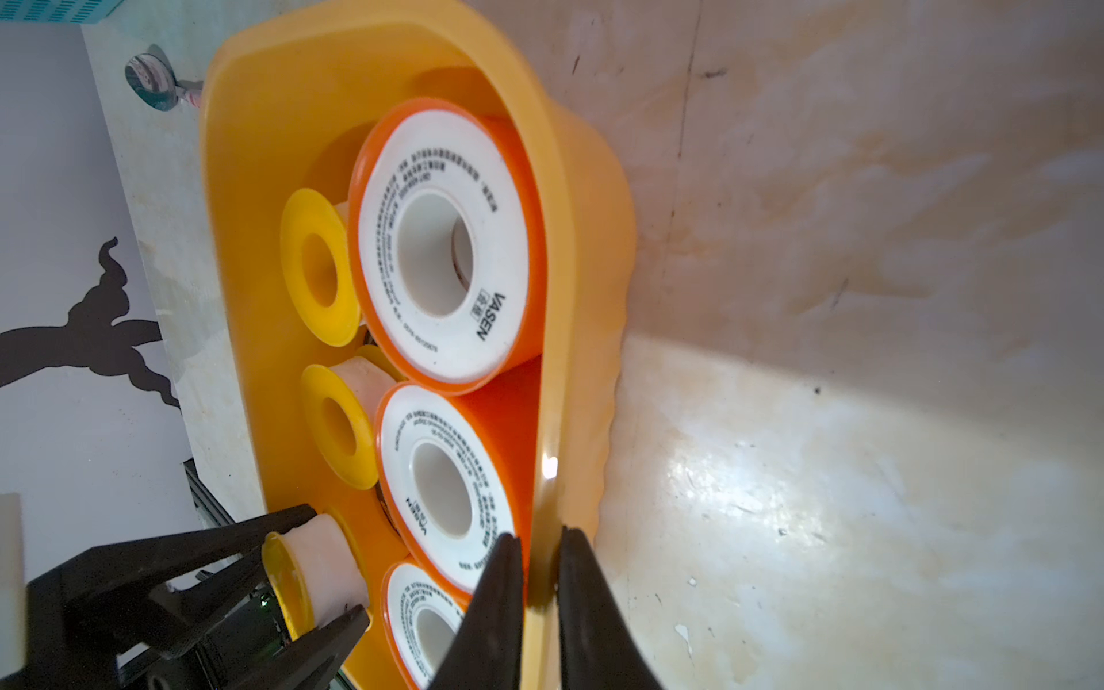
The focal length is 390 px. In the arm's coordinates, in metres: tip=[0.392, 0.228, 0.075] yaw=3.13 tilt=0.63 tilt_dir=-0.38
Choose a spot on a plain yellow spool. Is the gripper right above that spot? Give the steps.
Plain yellow spool: pixel (312, 223)
Going straight down, the gripper lands at: (542, 556)
Error right in the picture ≈ -0.120 m
Error up in the picture ≈ 0.075 m
Picture right, in the arm's axes = (cos(yaw), sin(yaw)) = (cos(3.13), sin(3.13)) = (-1.000, 0.012)
Picture up, in the arm's axes = (-sin(yaw), cos(yaw)) = (-0.012, -1.000)
Move = error right * picture right + error up * picture up = -0.120 * (-1.000, 0.012) + 0.075 * (-0.012, -1.000) = (0.119, -0.076) m
Target = tip + move = (0.392, 0.228) + (0.119, -0.076) = (0.511, 0.152) m
Distance to move = sqrt(0.119^2 + (-0.076)^2) = 0.141 m
Lined up (within 0.02 m)? 0.141 >= 0.02, so no
